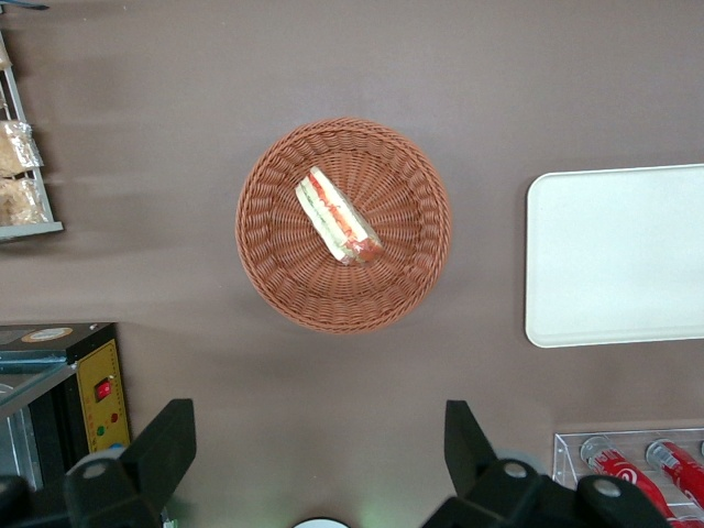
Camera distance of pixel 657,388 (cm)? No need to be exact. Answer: about 68 cm
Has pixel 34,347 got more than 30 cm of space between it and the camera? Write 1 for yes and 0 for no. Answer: 1
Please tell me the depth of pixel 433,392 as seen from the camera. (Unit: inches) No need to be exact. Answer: about 27 in
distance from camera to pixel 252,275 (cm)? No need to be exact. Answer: about 60 cm
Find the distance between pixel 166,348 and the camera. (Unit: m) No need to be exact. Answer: about 0.67 m
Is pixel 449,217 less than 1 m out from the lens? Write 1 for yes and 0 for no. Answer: 1
